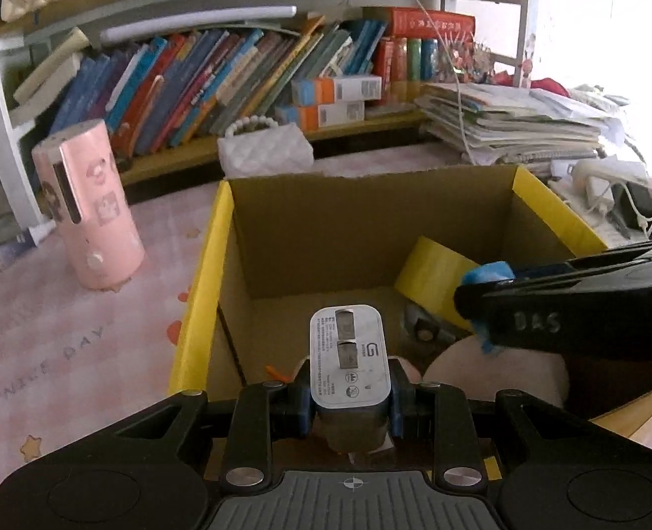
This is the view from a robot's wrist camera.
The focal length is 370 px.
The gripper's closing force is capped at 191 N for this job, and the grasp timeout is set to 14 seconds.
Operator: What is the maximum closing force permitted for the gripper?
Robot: The maximum permitted closing force is 191 N.
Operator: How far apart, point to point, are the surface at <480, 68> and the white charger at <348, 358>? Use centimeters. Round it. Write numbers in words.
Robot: seventy-five centimetres
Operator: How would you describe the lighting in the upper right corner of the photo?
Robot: Bright and overexposed
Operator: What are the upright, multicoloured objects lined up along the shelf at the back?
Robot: Books
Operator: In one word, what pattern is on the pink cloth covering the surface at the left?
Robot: Checkered
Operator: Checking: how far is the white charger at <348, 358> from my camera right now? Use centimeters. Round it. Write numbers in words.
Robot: twelve centimetres
